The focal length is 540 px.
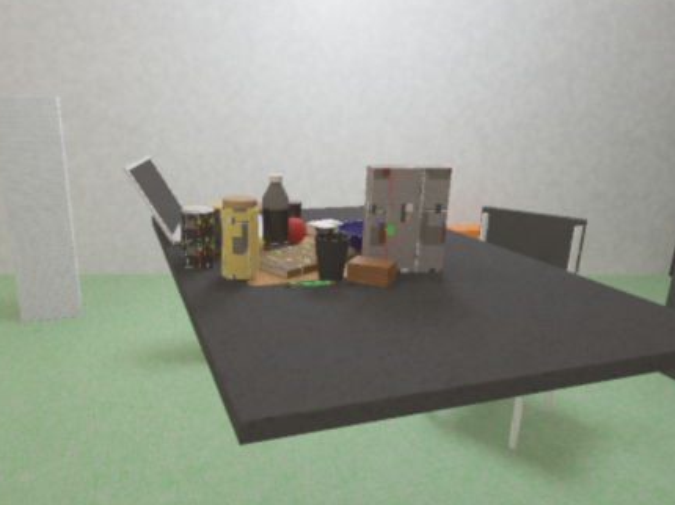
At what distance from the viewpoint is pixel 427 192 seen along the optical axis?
3.532ft

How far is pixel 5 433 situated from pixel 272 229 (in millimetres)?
1616

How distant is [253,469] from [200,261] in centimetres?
114.2

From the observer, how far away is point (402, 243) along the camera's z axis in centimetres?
109.4

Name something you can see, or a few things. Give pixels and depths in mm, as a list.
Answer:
- book [291,261]: 1101 mm
- can [198,237]: 1055 mm
- cup [332,254]: 1018 mm
- jar [240,237]: 987 mm

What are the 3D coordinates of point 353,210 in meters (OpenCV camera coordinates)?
(0.050, -0.135, 1.774)

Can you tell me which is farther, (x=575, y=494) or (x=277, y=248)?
(x=575, y=494)

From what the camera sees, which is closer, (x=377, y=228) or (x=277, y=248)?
(x=377, y=228)

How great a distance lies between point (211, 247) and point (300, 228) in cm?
27.1

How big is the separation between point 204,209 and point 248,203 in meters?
0.128

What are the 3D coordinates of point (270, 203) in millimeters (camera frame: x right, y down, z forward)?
(-150, -111, 1205)

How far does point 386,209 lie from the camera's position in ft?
3.509

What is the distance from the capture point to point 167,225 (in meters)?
1.272

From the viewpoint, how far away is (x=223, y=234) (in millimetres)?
997

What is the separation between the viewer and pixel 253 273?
101.8cm

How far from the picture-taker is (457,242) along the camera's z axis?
1.391 metres

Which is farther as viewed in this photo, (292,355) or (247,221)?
(247,221)

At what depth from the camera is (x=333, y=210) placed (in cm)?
176.4
